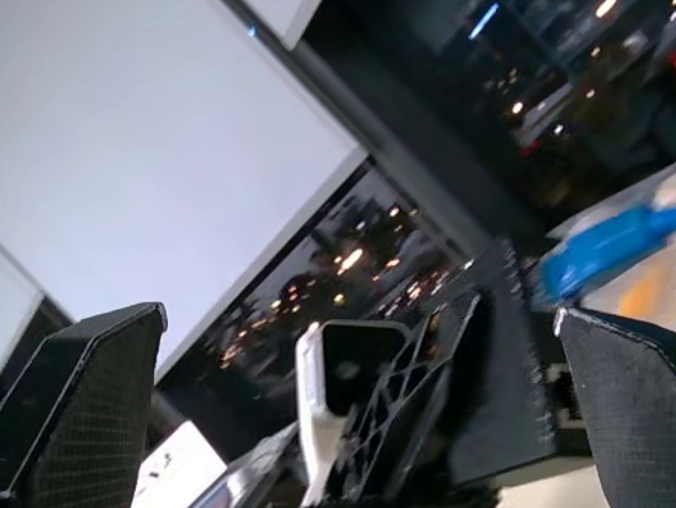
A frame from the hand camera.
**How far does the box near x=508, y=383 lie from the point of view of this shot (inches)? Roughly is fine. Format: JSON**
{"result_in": 5}

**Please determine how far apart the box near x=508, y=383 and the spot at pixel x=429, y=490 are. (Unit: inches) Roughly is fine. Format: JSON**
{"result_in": 2}

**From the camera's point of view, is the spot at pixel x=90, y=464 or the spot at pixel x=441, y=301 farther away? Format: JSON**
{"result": "spot at pixel x=441, y=301"}

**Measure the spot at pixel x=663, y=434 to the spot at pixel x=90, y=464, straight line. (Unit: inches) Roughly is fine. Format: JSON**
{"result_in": 3}

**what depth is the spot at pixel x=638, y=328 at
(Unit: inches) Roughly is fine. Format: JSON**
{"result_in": 3}

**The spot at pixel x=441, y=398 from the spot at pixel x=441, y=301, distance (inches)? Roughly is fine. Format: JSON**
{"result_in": 1}

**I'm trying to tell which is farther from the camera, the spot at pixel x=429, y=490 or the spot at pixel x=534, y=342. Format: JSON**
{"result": "spot at pixel x=429, y=490"}

